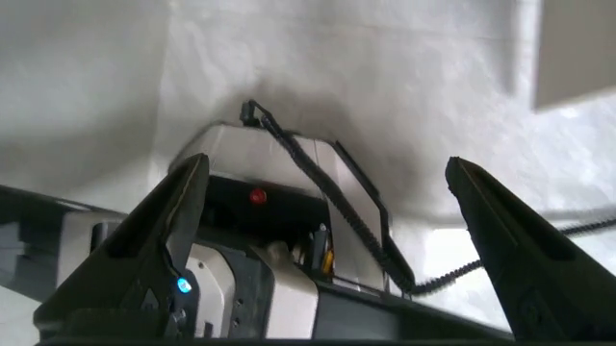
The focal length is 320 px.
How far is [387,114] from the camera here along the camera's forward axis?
739 mm

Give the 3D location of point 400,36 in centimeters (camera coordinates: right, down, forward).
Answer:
(21.6, -31.6, 71.8)

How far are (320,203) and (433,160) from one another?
1.119ft

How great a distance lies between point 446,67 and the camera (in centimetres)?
69.1

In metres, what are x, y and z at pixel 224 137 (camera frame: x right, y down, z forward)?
(-0.150, -0.065, 0.572)

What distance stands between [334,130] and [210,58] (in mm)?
403

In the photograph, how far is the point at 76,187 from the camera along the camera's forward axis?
738 millimetres

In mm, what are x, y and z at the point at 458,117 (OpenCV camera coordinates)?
(336, -124, 693)

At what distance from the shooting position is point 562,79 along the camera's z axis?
17.56 inches

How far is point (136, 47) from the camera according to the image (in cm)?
78.5

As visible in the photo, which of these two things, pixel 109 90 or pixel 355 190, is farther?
pixel 109 90

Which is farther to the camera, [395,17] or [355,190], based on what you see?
[395,17]

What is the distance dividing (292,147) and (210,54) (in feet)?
1.604

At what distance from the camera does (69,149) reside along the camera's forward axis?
0.699 metres

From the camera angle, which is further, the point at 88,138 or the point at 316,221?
the point at 88,138

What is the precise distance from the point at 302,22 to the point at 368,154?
369 millimetres

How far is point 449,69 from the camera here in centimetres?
69.0

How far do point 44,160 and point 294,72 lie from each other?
585mm

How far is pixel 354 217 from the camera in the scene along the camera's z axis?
50.7cm

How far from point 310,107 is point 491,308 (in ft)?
2.104

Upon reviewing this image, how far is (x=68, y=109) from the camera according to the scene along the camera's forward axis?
2.215 feet
